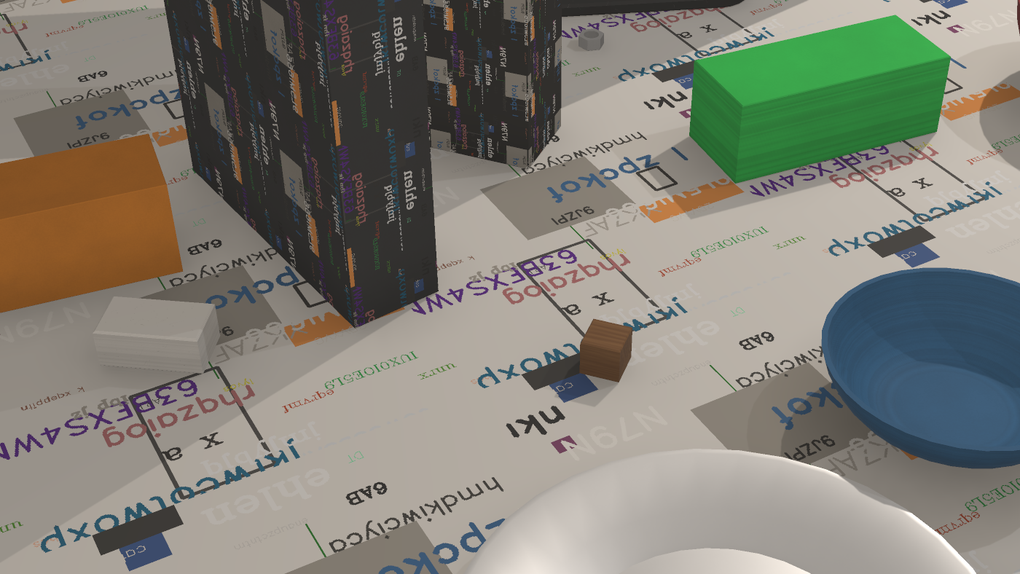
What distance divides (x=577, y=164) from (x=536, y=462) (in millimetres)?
266

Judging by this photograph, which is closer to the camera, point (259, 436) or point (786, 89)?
point (259, 436)

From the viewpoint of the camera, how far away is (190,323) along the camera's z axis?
2.584ft

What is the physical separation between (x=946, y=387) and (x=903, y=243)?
13.0 cm

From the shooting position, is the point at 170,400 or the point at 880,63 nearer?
the point at 170,400

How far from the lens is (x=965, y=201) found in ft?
2.974

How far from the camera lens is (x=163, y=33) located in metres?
1.089

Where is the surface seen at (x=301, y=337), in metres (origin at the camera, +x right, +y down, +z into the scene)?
(-0.113, 0.027, 0.814)

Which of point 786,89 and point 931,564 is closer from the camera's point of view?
point 931,564

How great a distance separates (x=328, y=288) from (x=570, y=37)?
33.7 cm

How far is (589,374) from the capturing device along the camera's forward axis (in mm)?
785

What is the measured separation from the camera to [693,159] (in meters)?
0.947

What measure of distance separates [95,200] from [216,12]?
0.121m

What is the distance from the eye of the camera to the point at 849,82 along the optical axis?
91.3cm

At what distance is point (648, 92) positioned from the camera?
3.322ft

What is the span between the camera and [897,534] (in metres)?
0.675

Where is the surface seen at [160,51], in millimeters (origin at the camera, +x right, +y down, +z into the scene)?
(-249, -168, 1068)
